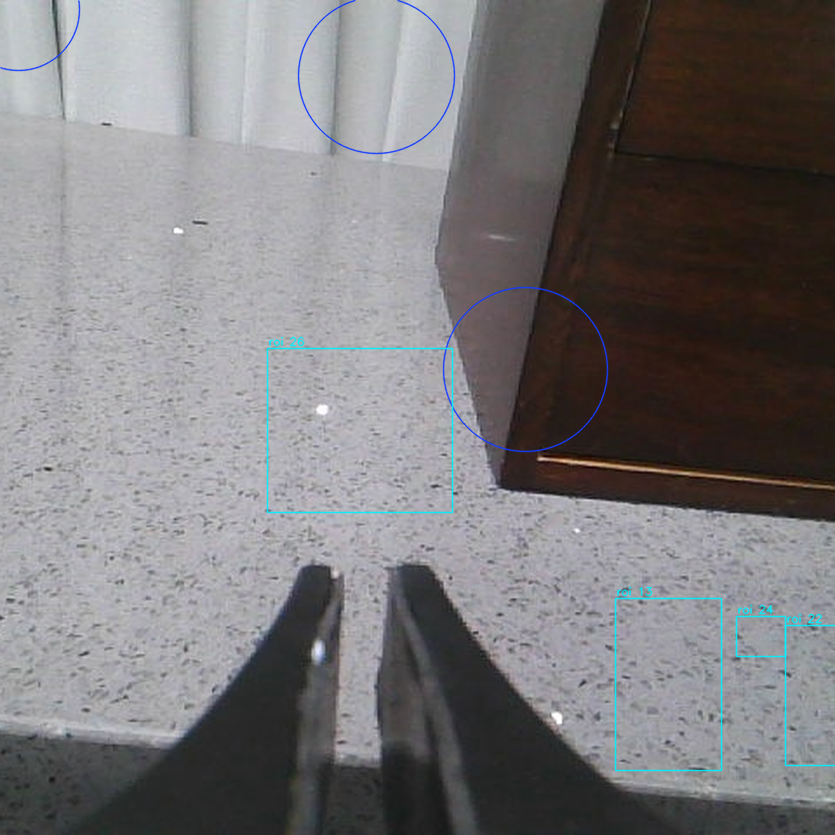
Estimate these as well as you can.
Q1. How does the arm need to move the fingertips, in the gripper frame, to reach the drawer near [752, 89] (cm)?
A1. 10.8 to the right, 6.4 up, 15.3 forward

